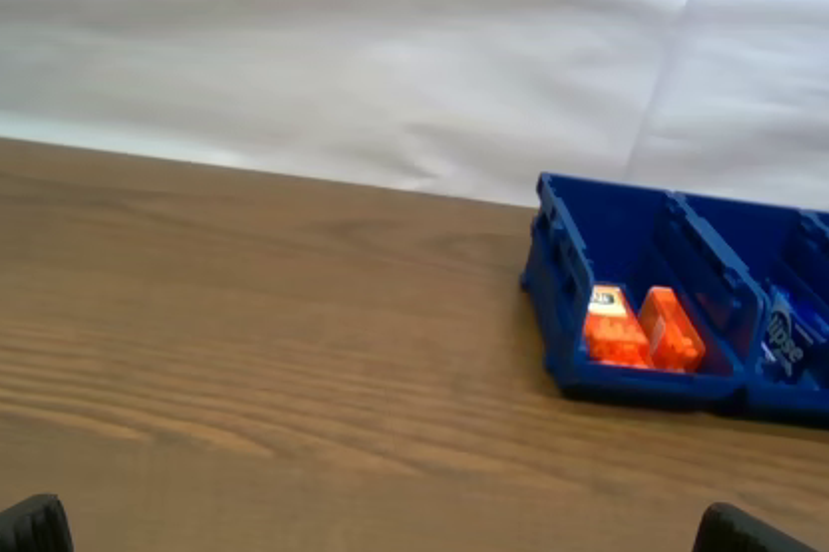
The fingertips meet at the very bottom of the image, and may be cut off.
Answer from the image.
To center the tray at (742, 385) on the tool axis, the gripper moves 19.1 centimetres to the right and 12.5 centimetres down.
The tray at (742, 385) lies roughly 32.9 centimetres from the fingertips.
